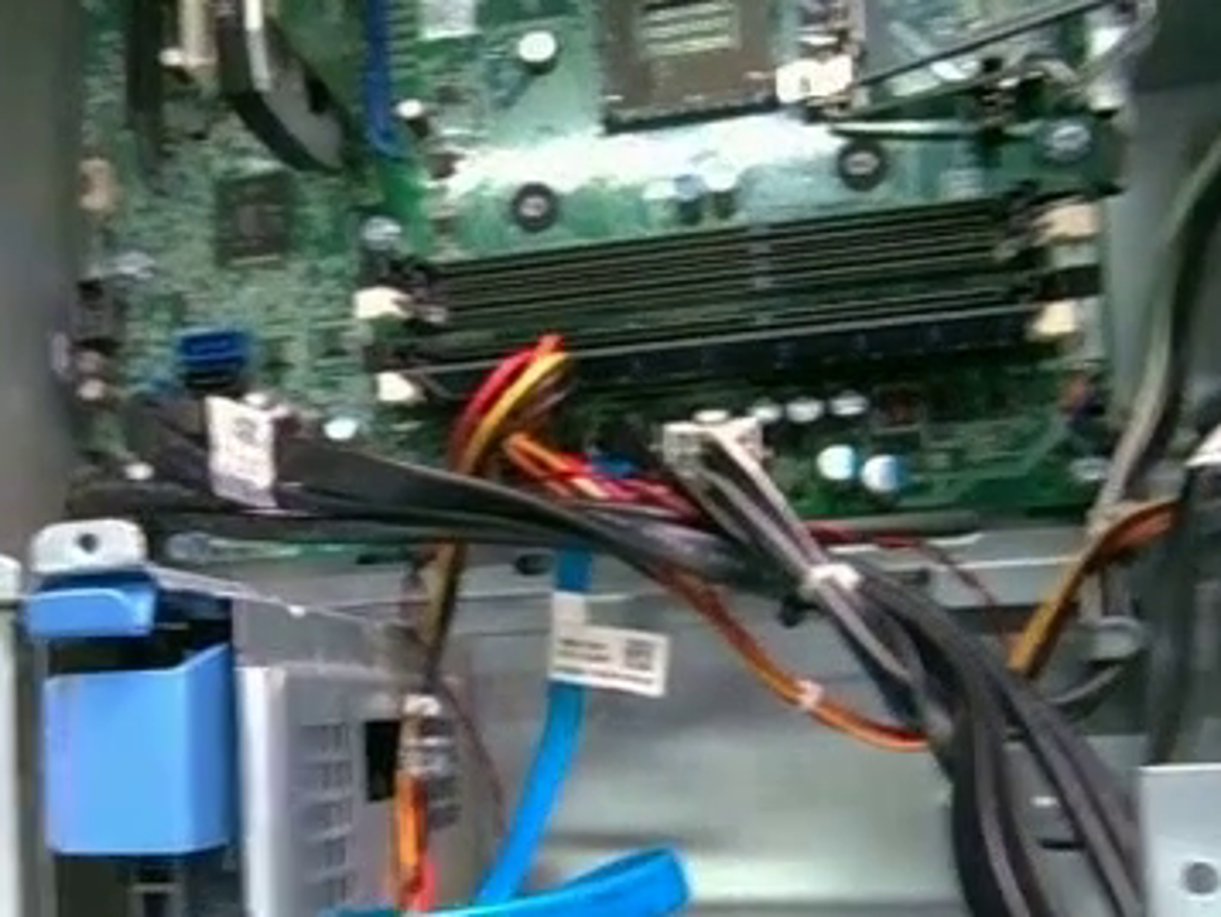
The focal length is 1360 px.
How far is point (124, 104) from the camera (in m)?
0.352
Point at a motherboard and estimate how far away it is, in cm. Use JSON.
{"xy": [713, 104], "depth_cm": 31.2}
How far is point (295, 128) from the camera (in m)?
0.291
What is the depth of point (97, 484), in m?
0.307
